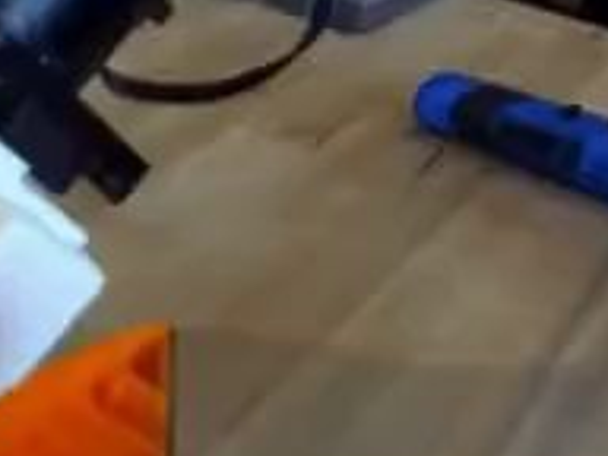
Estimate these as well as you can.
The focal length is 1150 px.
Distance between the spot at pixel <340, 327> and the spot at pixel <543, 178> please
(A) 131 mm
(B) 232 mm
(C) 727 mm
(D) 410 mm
(B) 232 mm

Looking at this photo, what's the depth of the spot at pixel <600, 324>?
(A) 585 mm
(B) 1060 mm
(A) 585 mm

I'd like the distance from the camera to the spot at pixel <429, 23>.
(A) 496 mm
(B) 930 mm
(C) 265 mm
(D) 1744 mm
(B) 930 mm

